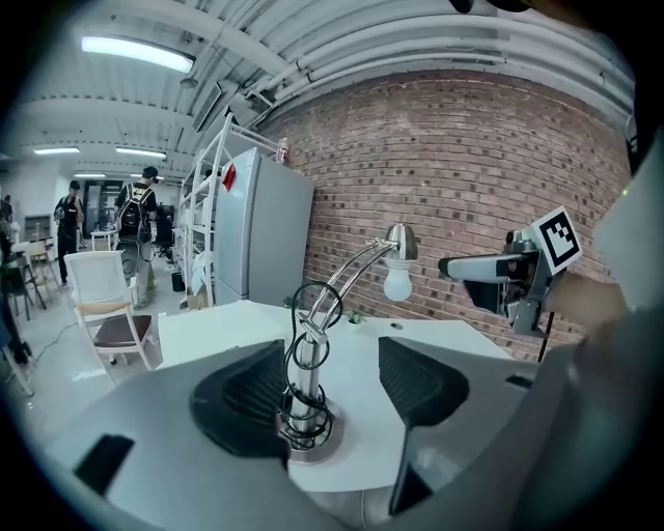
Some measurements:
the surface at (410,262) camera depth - 23.8 cm
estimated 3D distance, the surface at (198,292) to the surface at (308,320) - 175.8 cm
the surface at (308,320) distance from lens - 17.5 cm
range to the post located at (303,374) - 16.9 cm
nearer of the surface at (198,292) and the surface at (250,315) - The surface at (250,315)
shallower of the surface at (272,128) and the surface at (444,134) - The surface at (444,134)
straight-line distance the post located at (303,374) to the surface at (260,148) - 178.0 cm
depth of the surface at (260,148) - 123.8 cm
